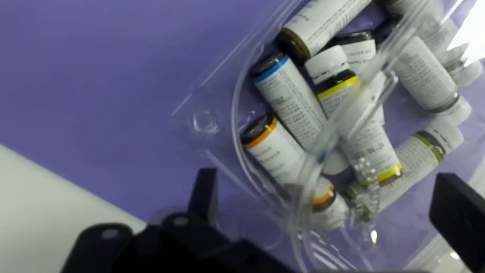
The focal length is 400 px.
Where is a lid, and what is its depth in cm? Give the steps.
Location: (327, 62)
Edge pixels: (307, 73), (346, 55)
Apparent span = sqrt((346 - 307)**2 + (73 - 55)**2) = 43 px
Actual span ~ 2.3 cm
Depth = focal length * actual span / apparent span = 400 * 2.3 / 43 = 21.4 cm
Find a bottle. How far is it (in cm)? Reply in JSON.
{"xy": [319, 20], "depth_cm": 21.9}
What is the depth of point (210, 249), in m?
0.099
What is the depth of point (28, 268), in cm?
21.4
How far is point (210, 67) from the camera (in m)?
0.227
